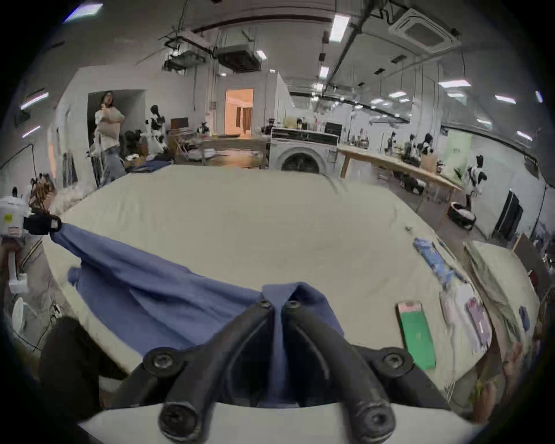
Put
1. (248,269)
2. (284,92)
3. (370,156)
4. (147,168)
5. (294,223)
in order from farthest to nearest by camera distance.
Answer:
(284,92), (370,156), (147,168), (294,223), (248,269)

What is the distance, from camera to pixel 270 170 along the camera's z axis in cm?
103.9

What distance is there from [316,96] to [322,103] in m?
0.435

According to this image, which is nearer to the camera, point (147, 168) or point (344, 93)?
point (147, 168)

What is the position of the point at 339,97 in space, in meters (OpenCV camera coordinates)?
(2.960, -5.950, 6.023)

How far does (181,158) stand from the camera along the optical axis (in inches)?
160.37

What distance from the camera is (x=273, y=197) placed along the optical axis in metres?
0.662

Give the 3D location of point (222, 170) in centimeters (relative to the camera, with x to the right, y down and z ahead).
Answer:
(-35.8, -33.8, 100.3)

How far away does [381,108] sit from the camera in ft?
18.043

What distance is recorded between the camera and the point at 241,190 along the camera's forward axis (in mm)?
701

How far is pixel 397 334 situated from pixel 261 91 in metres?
6.934

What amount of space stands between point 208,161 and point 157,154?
7.873 feet

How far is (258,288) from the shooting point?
0.300m

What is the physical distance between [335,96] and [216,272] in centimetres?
888.1

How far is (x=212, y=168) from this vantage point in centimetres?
103.6

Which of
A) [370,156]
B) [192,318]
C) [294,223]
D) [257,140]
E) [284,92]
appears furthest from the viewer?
[284,92]

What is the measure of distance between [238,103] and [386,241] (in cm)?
695.2

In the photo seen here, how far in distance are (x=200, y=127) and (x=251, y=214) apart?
3850 mm

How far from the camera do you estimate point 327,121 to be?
6.696m

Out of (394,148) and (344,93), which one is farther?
(344,93)

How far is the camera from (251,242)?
1.366 ft

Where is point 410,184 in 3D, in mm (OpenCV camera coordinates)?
(3205, -899, 3051)
